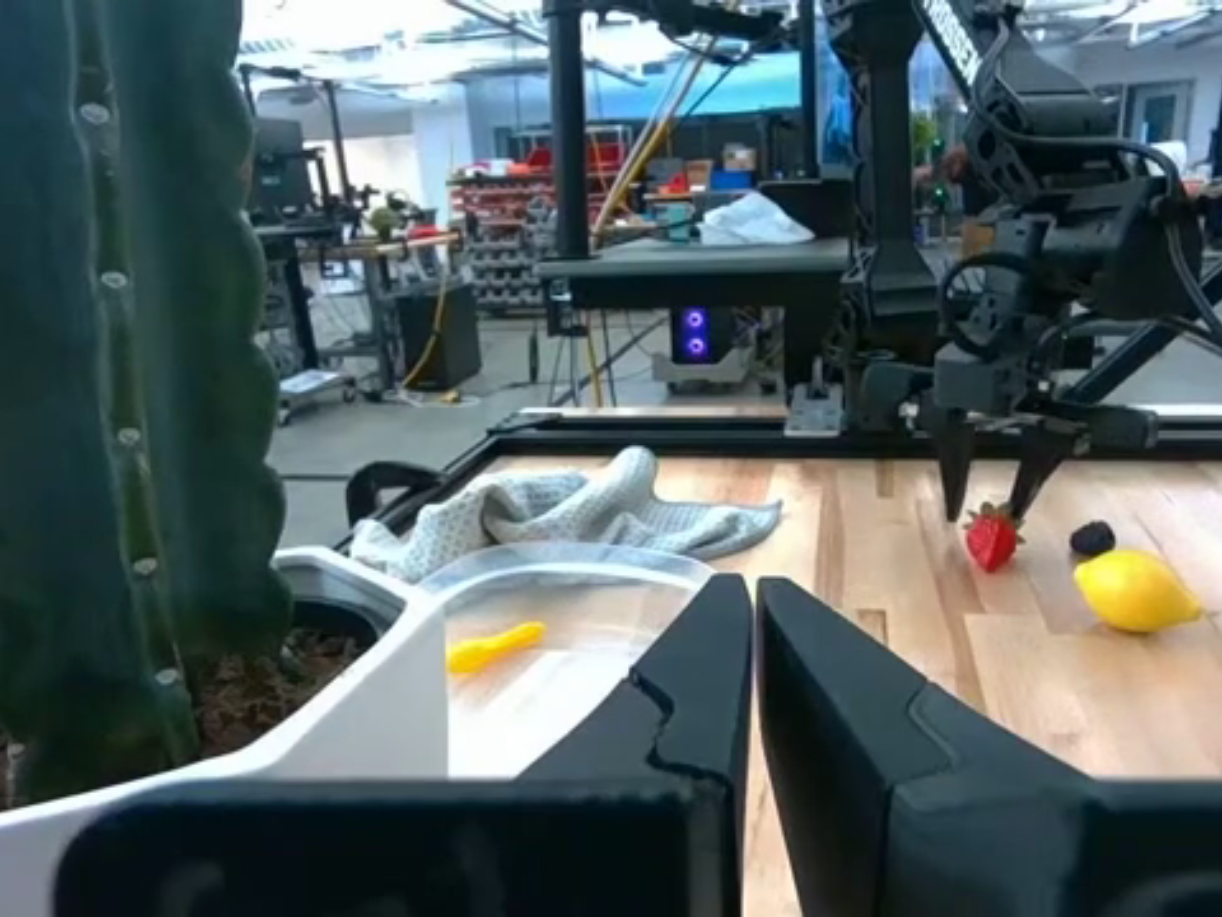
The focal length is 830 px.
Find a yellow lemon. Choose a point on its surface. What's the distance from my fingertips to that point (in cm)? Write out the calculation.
Where the fingertips would meet: pixel (753, 611), depth ~ 11.0 cm
Yellow lemon: pixel (1136, 594), depth ~ 46.8 cm
Ahead = object depth - fingertip depth = 46.8 - 11.0 = 35.8 cm
Right of the fingertips ~ 25.2 cm
Down from the fingertips ~ 5.4 cm
Straight-line distance = sqrt(ahead**2 + right**2 + down**2) = sqrt(35.8**2 + 25.2**2 + 5.4**2) = 44.1 cm
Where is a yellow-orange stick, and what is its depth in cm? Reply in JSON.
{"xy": [474, 653], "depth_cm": 48.0}
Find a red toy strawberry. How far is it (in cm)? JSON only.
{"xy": [994, 538], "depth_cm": 56.1}
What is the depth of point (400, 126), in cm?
494.2
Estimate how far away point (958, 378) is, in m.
0.51
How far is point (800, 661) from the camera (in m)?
0.08
